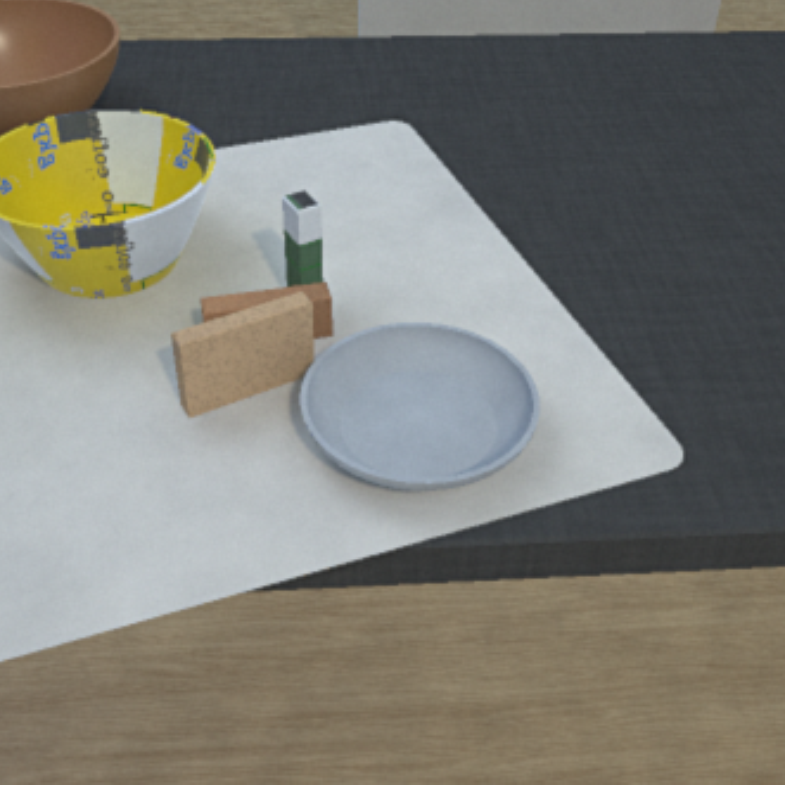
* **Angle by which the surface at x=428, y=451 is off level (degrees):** 0°
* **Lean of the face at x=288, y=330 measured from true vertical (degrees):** 0°
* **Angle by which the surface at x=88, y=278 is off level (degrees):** 64°
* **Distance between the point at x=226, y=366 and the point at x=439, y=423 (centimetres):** 11.3cm
